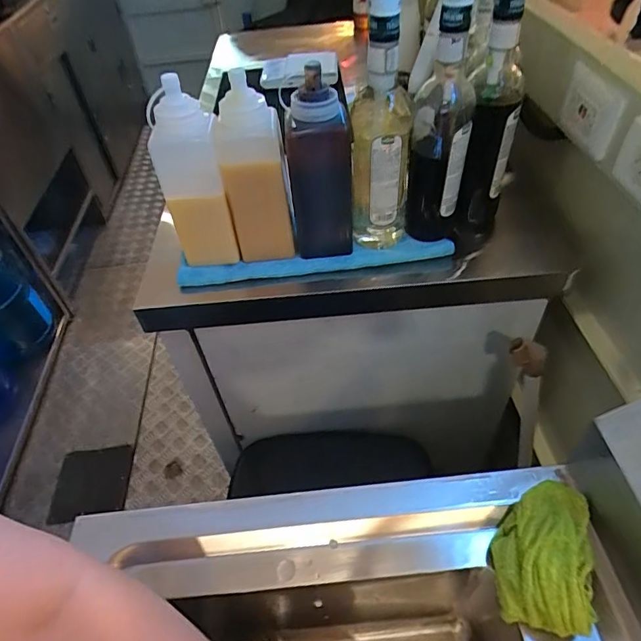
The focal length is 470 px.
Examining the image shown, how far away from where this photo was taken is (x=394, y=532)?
41.3 centimetres

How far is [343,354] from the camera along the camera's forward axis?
73.7cm

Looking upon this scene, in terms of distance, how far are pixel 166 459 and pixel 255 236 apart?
35.96 inches

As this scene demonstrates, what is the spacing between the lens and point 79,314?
173.6 cm

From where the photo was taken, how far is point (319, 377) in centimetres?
78.3

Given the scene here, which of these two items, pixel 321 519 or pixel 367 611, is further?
pixel 367 611

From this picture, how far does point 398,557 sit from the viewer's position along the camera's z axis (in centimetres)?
40.0

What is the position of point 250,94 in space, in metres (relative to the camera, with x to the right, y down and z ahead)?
(-0.081, -0.260, 0.538)

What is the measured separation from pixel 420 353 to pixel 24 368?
1.379 m

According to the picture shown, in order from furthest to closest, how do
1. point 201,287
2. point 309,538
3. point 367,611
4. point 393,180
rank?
1. point 201,287
2. point 393,180
3. point 367,611
4. point 309,538

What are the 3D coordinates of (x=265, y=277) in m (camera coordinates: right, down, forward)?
(-0.076, -0.060, 0.650)

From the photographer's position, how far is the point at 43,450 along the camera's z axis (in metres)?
1.401

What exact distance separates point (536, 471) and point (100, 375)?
150.8cm

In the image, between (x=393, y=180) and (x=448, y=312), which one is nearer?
(x=393, y=180)

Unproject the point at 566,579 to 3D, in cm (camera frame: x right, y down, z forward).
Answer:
(18.0, 18.9, 34.1)

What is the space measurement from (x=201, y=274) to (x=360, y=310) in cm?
23.0

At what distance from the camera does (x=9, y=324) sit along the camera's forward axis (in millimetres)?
1434

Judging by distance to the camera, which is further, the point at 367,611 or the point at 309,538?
the point at 367,611

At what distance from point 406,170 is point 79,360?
1.450 meters

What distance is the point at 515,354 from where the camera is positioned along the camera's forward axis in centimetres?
56.9

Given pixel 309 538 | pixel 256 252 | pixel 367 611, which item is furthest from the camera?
pixel 256 252

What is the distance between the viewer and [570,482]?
423mm

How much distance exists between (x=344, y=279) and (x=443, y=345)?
20.1 centimetres
